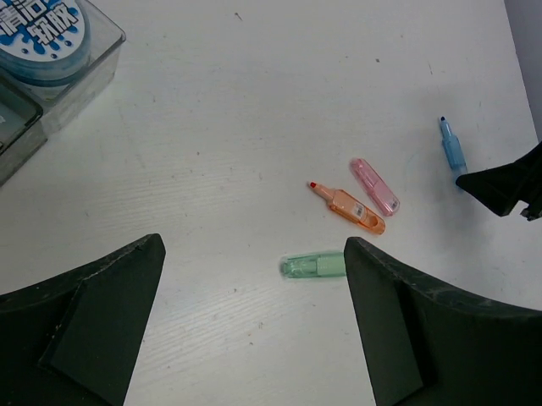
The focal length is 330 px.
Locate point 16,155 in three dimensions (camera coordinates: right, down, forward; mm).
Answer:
(-170, -35, 226)

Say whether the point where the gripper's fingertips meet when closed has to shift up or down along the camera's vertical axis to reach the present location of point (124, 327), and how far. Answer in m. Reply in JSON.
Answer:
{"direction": "down", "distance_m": 0.025}

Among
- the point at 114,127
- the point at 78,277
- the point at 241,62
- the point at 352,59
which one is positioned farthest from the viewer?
the point at 352,59

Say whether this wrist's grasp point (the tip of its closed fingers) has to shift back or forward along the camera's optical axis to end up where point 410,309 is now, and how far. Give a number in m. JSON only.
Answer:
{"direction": "back", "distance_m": 0.067}

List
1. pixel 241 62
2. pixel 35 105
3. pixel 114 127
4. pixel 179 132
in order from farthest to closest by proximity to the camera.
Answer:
1. pixel 241 62
2. pixel 179 132
3. pixel 114 127
4. pixel 35 105

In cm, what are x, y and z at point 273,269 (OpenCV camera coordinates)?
(0.9, 6.6, 34.6)

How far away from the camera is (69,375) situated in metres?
0.081

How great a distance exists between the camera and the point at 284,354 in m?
0.341

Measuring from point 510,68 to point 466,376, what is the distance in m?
0.751

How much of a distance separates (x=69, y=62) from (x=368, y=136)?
33.8 cm

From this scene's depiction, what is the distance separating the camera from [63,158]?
27.0cm

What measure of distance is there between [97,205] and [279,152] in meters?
0.188

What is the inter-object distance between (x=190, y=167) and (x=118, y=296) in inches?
8.77

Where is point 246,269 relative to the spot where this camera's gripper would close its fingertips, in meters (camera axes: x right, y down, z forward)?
(-0.012, 0.047, 0.183)

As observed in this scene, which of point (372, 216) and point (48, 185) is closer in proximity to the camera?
point (48, 185)

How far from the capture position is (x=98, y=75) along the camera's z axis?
0.250 m

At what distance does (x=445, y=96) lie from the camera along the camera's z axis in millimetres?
512

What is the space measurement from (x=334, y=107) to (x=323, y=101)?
0.053 feet

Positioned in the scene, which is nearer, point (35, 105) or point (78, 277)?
point (78, 277)

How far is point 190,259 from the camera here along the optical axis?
1.013 ft

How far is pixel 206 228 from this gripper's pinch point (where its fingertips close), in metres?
0.176

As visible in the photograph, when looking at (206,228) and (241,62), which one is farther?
(241,62)

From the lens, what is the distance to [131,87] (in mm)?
301

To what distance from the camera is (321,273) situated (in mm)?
360

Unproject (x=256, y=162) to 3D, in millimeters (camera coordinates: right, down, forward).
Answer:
(-9, -45, 350)

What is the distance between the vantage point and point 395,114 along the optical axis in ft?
1.495

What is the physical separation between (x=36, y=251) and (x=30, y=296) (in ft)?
0.700
